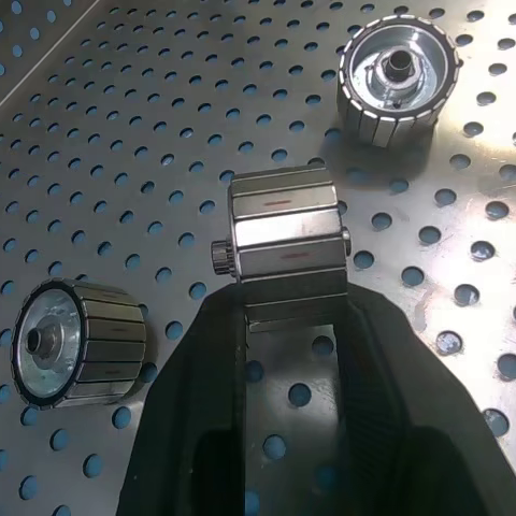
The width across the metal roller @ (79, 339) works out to 3.8 centimeters.
